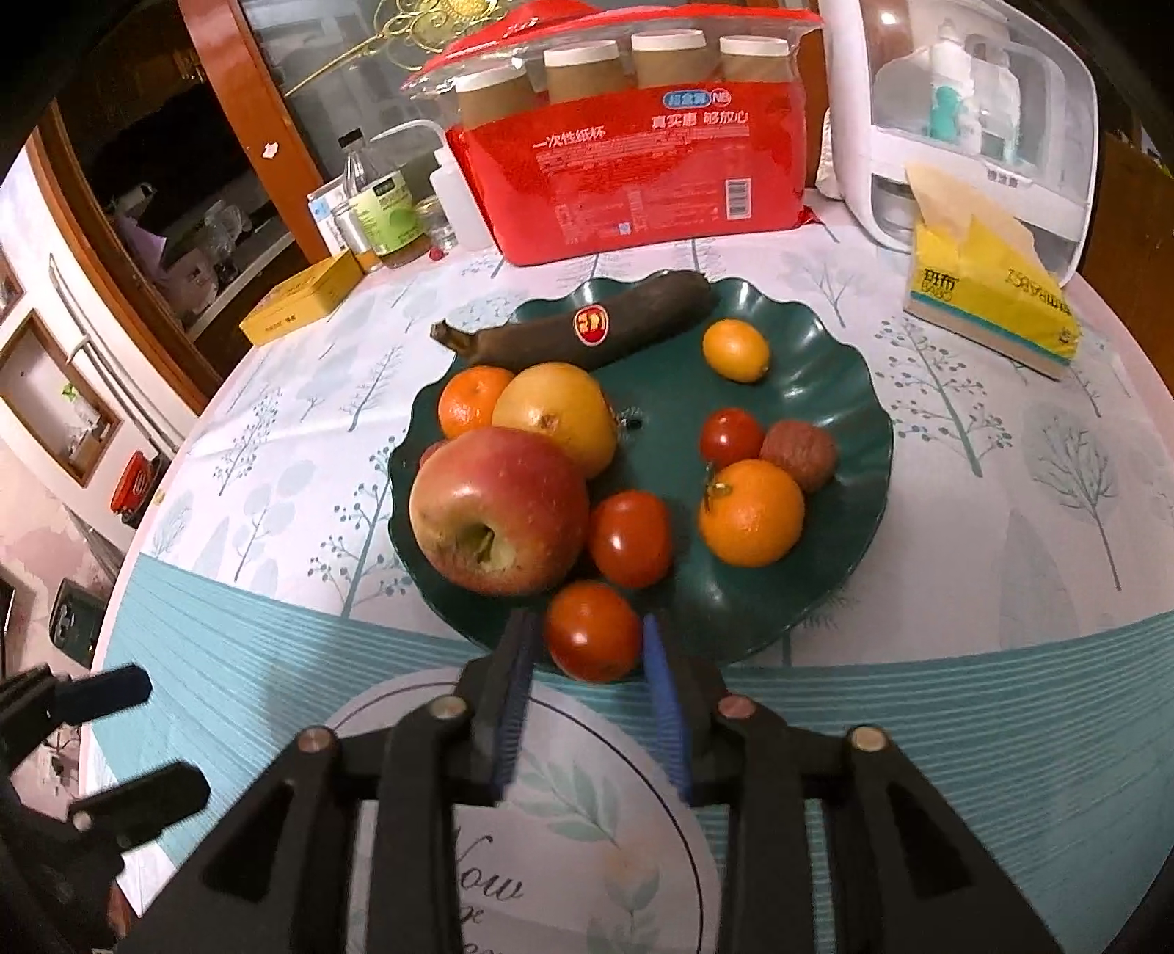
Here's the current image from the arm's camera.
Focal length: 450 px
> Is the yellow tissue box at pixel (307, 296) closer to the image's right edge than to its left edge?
No.
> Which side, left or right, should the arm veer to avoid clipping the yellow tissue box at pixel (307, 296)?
Right.
